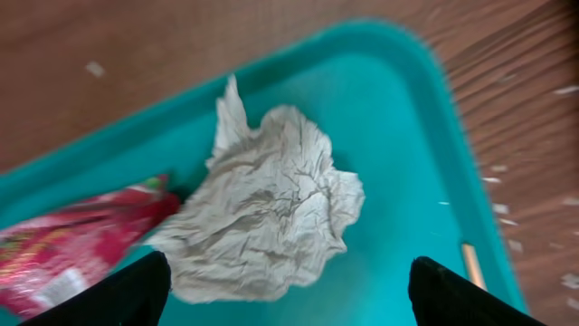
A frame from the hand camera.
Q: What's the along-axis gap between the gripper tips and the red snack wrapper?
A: The along-axis distance from the fingertips to the red snack wrapper works out to 5.4 centimeters.
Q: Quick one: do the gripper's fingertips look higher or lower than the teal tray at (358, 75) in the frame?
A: In the frame, the gripper's fingertips appear lower than the teal tray at (358, 75).
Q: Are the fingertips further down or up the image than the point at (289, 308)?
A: The fingertips are further up in the image.
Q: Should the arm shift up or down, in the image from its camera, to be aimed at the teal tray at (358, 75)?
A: The gripper, to aim squarely at the teal tray, must move in the image up.
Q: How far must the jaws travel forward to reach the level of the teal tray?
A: Only counting the approach direction, the teal tray is forward of the fingertip plane by 10.9 centimeters.
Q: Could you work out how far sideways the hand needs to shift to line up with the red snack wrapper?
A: Taken left-right from the claw, the red snack wrapper is located 12.6 centimeters left.
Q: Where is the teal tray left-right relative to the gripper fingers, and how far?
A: The left/right gap between the gripper fingers and the teal tray measures 4.1 centimeters right.
